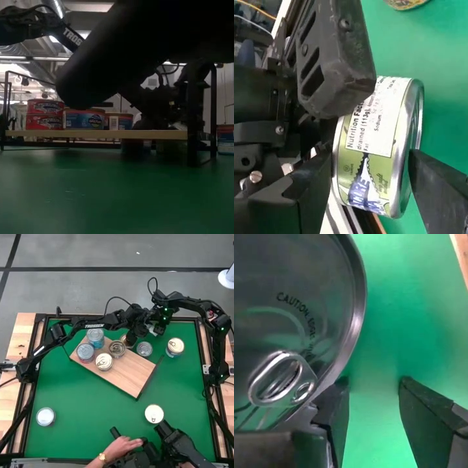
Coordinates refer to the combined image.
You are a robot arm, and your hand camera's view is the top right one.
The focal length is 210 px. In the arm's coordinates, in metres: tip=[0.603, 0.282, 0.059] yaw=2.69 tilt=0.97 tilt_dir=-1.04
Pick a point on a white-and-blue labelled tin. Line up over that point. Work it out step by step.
White-and-blue labelled tin: at (375, 146)
Spot straight below the gripper: (373, 155)
Offset right in the picture ≈ 0.009 m
Offset up in the picture ≈ 0.004 m
Picture right, in the arm's axes = (cos(yaw), sin(yaw)) = (cos(2.69), sin(2.69)) = (-0.900, 0.436)
Picture up, in the arm's axes = (-sin(yaw), cos(yaw)) = (-0.436, -0.900)
Move = offset right × picture right + offset up × picture up = 0.009 × (-0.900, 0.436) + 0.004 × (-0.436, -0.900) = (-0.010, 0.000) m
Target = tip + move = (0.603, 0.282) + (-0.010, 0.000) = (0.593, 0.282) m
Distance to move = √((-0.010)² + 0.000²) = 0.010 m
Lined up before the move (within 0.02 m)? 0.010 < 0.02, so yes
